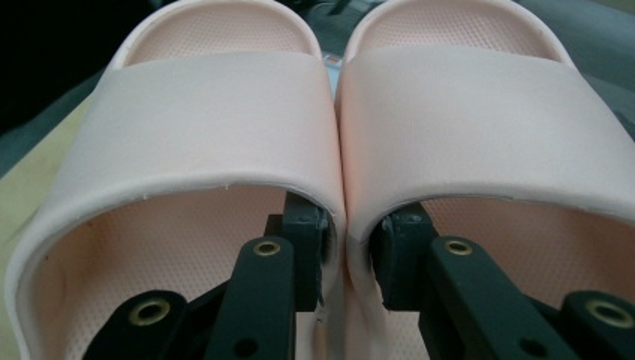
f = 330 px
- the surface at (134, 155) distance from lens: 8.4 centimetres
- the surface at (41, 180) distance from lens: 39.4 centimetres
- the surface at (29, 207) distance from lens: 38.0 centimetres
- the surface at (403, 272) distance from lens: 7.9 centimetres
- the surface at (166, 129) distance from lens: 9.0 centimetres
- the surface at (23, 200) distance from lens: 38.3 centimetres
